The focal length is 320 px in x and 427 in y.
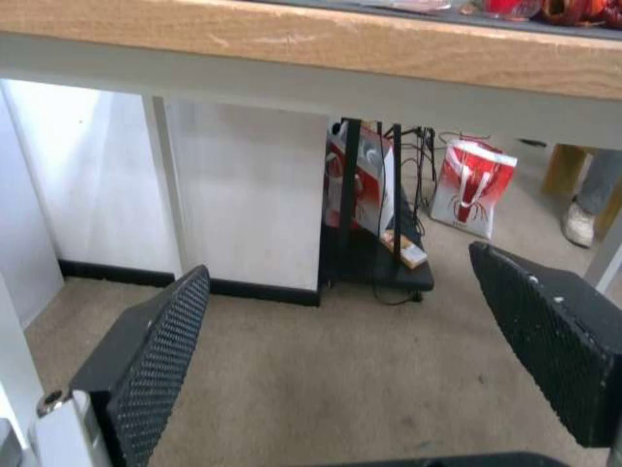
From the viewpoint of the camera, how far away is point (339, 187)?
1142 millimetres

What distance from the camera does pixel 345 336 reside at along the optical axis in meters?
1.001

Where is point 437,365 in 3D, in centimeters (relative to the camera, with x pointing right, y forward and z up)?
(37.0, 95.6, -28.3)

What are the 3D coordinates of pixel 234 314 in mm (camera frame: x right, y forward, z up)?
(-263, 1026, -182)

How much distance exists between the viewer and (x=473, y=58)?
16.9 centimetres

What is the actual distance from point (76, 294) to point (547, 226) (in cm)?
212.6

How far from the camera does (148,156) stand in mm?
900

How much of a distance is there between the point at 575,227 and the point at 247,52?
1.884 metres

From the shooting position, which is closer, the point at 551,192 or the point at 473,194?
the point at 473,194

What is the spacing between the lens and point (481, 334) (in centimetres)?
106.2

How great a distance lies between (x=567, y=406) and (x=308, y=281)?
0.982m

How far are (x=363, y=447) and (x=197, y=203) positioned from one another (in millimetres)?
688

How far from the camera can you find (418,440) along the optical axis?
0.790m

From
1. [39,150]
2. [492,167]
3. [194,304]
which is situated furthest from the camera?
[492,167]

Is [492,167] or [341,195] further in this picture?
[492,167]

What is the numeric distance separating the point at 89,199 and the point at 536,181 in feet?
7.906

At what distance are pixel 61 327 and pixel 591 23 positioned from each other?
1.253 m

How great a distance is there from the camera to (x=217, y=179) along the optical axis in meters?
0.918

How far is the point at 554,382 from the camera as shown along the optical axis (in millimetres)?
81

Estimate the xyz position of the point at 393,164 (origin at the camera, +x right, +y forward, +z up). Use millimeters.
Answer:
(262, 1046, 190)

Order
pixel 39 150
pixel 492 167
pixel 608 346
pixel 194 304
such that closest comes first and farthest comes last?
pixel 608 346, pixel 194 304, pixel 39 150, pixel 492 167

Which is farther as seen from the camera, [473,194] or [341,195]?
[473,194]

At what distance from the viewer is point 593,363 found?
68 millimetres
